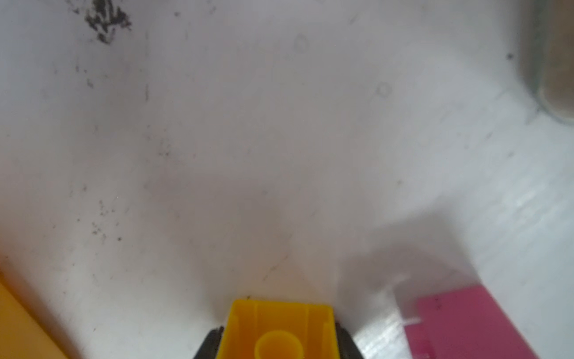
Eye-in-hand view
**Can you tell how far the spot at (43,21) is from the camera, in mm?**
83 mm

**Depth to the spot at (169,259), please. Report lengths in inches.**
3.9 in

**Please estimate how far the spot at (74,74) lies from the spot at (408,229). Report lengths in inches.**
4.2 in

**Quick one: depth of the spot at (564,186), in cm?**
7.5 cm

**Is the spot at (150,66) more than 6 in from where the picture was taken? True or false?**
False

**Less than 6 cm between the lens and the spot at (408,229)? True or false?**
False

